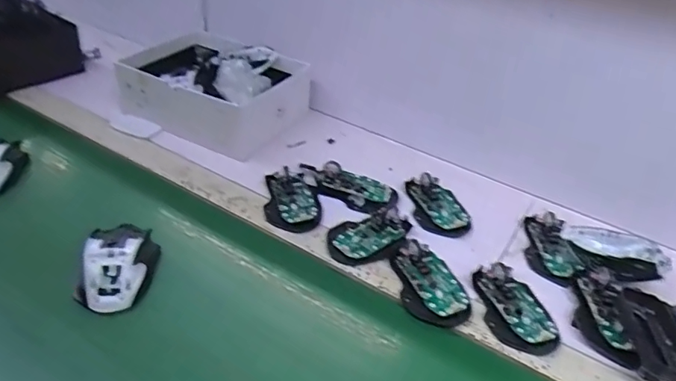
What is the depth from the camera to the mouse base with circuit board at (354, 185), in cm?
70.5
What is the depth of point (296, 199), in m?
0.664
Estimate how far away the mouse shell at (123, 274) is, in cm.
54.6
